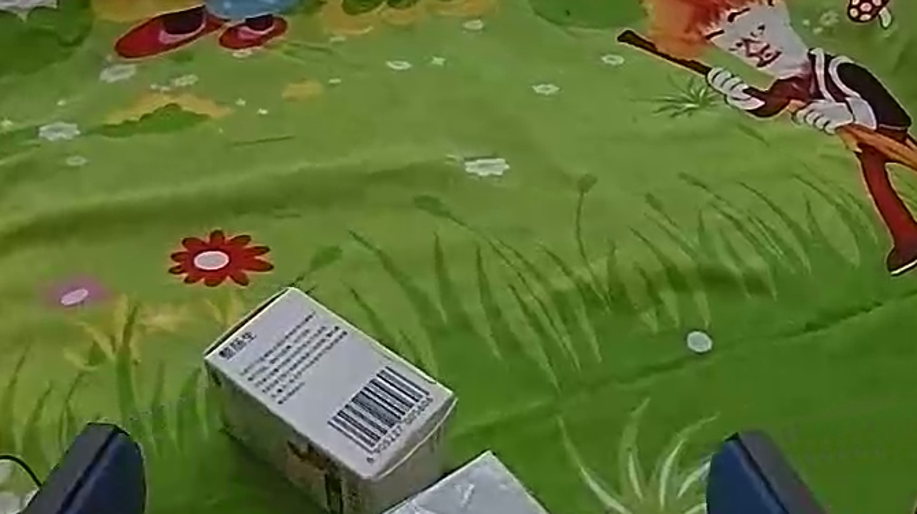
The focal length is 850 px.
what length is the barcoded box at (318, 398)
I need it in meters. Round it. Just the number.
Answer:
0.08
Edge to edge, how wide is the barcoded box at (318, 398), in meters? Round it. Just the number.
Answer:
0.05
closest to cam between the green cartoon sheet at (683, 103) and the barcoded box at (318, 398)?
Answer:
barcoded box
